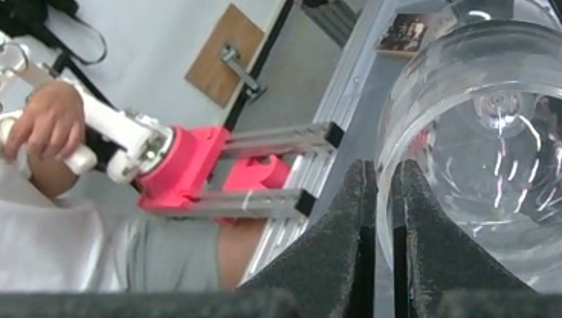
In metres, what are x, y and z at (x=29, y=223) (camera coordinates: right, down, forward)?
(-0.381, 0.097, 1.112)

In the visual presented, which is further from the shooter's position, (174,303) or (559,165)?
(559,165)

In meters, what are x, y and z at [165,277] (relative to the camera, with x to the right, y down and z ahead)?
(-0.179, 0.188, 1.132)

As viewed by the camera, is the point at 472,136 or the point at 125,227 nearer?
the point at 472,136

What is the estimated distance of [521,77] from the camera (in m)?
0.13

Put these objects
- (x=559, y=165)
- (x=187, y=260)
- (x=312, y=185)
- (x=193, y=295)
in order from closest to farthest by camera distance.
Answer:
1. (x=193, y=295)
2. (x=559, y=165)
3. (x=312, y=185)
4. (x=187, y=260)

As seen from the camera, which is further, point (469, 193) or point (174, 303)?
point (469, 193)

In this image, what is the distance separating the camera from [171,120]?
2.85m

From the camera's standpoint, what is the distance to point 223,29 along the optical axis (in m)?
3.01

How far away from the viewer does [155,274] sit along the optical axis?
1149 millimetres

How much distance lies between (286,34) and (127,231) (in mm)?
2083

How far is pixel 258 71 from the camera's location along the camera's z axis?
310.7 cm

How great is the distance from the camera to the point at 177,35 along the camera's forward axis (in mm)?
2876

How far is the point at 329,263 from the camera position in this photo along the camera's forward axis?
0.287ft

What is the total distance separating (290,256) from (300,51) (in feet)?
9.42

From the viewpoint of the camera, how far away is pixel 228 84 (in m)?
3.00

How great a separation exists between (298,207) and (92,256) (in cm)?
43.5

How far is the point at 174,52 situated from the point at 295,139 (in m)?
1.99

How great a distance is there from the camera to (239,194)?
1006 millimetres

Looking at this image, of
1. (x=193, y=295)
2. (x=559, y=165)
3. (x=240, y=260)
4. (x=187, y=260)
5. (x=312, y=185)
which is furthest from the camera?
(x=187, y=260)

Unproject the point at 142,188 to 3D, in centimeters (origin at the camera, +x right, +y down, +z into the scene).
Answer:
(-22.1, 4.6, 115.1)

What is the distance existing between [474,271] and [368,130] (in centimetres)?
82.8

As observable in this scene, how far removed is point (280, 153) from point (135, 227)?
321 millimetres
